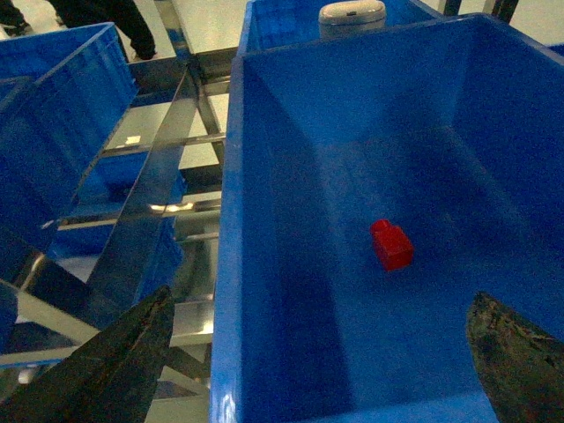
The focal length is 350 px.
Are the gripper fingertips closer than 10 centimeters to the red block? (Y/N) N.
